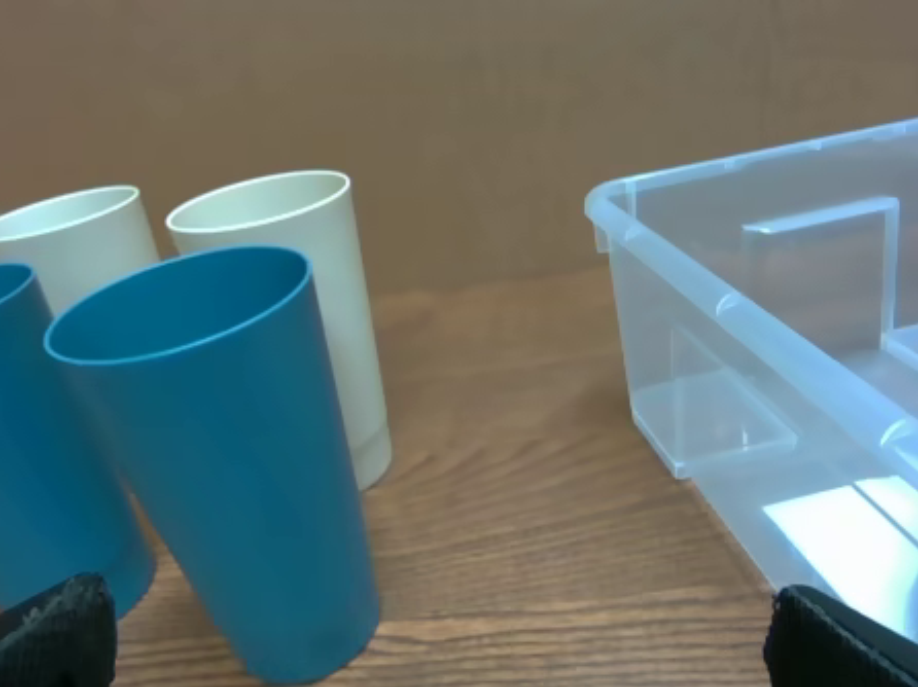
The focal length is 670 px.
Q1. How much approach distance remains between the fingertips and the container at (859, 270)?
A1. 32 cm from the fingertips.

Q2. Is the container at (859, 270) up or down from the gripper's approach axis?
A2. The gripper should go down.

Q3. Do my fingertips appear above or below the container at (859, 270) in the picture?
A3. The fingertips appear below the container at (859, 270) in the picture.

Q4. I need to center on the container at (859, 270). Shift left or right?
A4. Pretty sure it's right.

